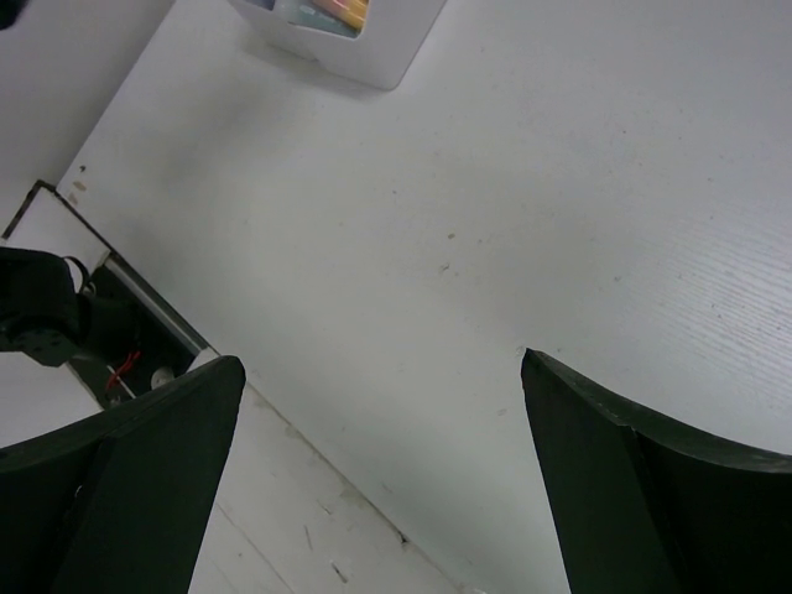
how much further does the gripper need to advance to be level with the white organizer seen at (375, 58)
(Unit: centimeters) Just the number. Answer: 34.5
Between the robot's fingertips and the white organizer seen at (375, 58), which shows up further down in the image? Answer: the robot's fingertips
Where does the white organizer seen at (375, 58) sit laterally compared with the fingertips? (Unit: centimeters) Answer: 1.3 to the left
